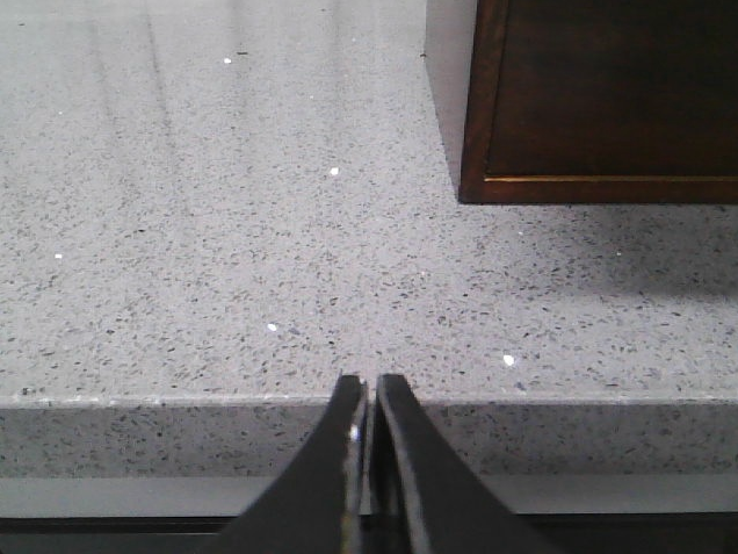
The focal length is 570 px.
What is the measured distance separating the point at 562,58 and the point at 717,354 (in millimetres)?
131

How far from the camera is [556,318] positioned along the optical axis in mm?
214

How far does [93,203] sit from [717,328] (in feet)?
0.926

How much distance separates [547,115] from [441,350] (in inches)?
4.89

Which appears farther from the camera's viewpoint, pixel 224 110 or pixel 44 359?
pixel 224 110

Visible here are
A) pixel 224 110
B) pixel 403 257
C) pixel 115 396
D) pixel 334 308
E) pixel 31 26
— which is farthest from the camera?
pixel 31 26

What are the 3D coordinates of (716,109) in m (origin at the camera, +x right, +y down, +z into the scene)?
(0.153, -0.074, 0.251)

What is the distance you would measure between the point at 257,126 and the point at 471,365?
245mm

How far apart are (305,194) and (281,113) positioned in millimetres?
125

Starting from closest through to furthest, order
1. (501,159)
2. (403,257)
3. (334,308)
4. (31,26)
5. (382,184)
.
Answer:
(334,308) < (403,257) < (501,159) < (382,184) < (31,26)

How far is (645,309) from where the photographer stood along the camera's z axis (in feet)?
0.711

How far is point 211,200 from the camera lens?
0.956ft

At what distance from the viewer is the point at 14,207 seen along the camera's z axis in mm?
288

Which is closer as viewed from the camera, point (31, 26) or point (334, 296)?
point (334, 296)

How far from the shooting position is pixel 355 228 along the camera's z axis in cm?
26.6

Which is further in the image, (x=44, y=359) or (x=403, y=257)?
(x=403, y=257)

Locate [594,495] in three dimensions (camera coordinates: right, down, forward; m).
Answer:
(0.079, 0.076, 0.206)

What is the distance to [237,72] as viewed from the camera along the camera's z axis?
0.468 m

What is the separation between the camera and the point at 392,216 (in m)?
0.274

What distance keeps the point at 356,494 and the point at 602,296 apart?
0.573ft

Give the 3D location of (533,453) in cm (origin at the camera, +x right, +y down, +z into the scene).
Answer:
(5.5, 5.9, 19.5)

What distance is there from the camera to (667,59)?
239 millimetres

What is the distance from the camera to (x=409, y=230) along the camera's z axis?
10.41 inches
